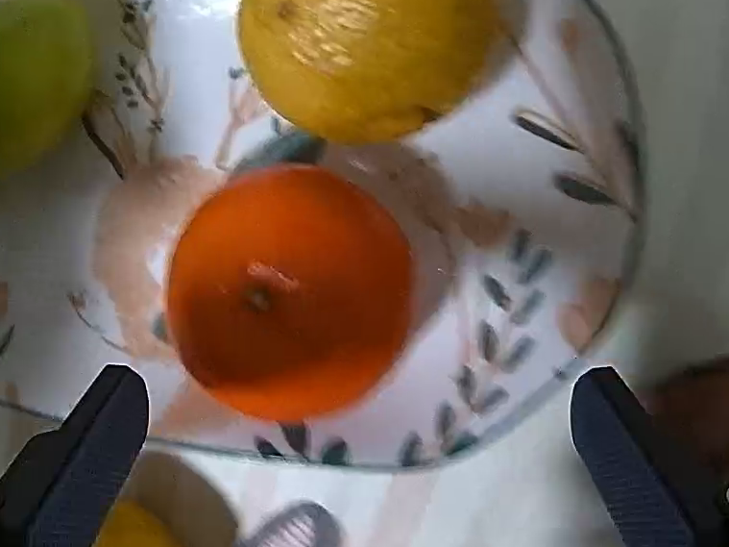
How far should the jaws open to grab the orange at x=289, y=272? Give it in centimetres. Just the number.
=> 5.4
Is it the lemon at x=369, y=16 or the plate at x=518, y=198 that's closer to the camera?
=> lemon
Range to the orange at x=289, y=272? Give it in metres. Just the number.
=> 0.122
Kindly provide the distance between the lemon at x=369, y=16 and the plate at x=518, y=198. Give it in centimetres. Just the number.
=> 7.1
